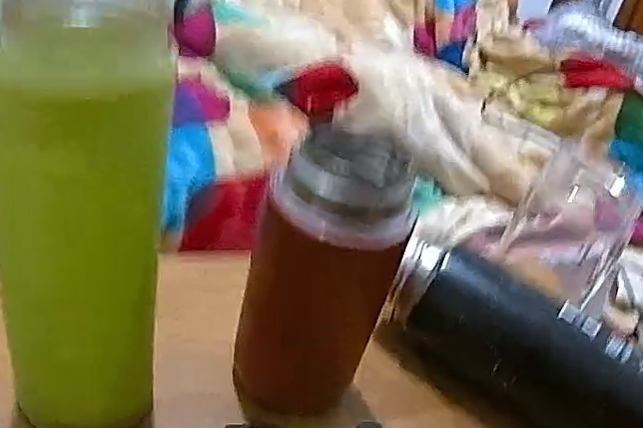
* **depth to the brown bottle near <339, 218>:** 0.22 m.
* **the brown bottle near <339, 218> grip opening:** 0.06 m.
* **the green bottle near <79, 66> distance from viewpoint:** 0.15 m.
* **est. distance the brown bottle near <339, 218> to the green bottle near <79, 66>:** 0.11 m.
